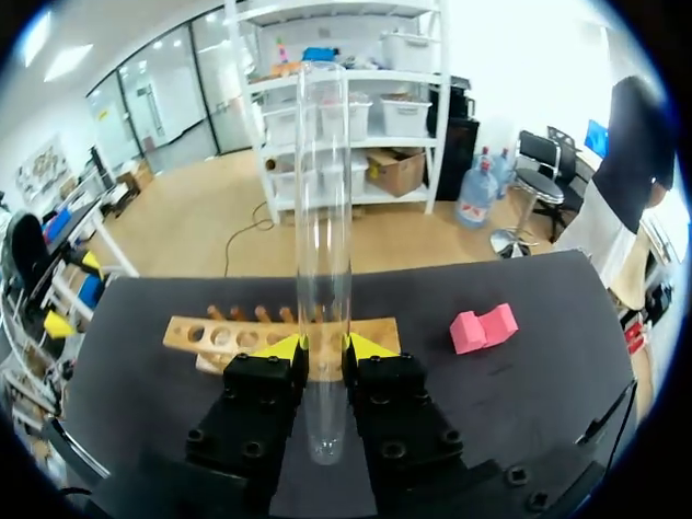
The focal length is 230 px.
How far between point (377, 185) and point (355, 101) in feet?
2.198

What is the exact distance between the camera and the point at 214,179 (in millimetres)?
2306

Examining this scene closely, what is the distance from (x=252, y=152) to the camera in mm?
2737

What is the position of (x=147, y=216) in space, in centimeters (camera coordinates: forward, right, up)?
(192.1, -230.1, 48.6)

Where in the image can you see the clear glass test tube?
(324, 193)

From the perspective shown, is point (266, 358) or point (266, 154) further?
point (266, 154)

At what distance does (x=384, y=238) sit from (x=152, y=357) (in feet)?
4.623

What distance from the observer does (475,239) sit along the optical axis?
146.8cm

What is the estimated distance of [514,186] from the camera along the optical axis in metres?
1.943

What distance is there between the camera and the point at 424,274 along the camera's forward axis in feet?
1.125

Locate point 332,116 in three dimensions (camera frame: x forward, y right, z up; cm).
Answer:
(8.2, -0.5, 5.8)

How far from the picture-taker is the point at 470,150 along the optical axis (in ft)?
4.585

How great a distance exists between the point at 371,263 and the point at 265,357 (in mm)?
1304

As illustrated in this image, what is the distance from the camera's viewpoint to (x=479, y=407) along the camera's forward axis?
0.659 ft

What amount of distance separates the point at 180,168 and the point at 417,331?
13.152 ft

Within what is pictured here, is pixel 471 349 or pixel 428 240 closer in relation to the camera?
pixel 471 349

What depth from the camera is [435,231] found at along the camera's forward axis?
1.526 meters

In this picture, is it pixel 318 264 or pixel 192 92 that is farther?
pixel 192 92
